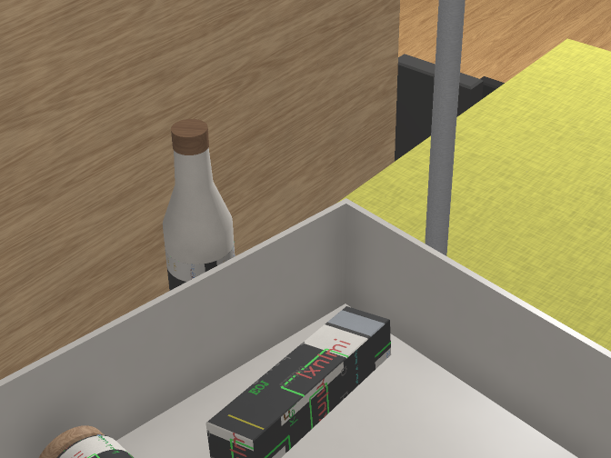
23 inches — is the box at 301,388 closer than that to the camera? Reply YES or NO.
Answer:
NO
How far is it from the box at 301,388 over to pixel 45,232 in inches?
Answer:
22.2 inches
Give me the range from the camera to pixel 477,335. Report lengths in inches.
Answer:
37.1 inches
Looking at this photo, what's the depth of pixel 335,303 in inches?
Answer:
42.0 inches
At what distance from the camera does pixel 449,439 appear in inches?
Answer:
36.5 inches
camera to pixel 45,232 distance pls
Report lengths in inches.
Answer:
51.6 inches
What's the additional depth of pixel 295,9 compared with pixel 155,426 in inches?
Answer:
23.2 inches
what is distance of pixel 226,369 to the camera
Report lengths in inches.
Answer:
39.1 inches
